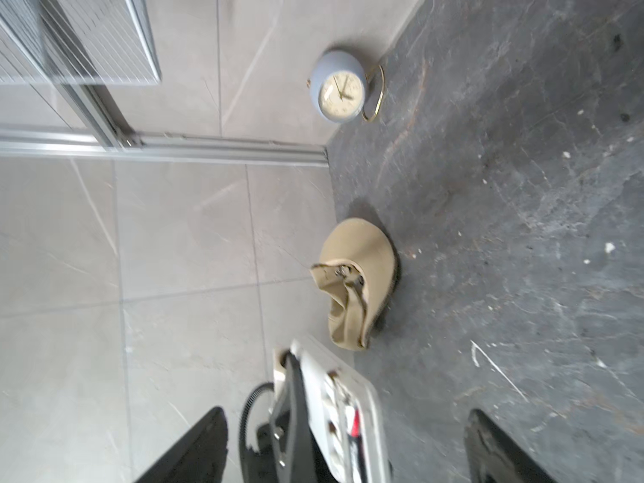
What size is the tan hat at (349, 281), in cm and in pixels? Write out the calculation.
Actual span ~ 21.2 cm
Edge pixels: (329, 329), (375, 225)
Span in pixels = sqrt((375 - 329)**2 + (329 - 225)**2) = 114 px
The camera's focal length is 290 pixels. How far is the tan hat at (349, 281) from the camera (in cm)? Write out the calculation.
Distance = focal length * actual span / span in pixels = 290 * 21.2 / 114 = 53.9 cm
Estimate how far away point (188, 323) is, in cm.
58.4
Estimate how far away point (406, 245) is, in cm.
40.8
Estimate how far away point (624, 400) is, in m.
0.194
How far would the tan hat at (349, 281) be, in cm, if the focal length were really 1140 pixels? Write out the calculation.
Distance = focal length * actual span / span in pixels = 1140 * 21.2 / 114 = 212.0 cm
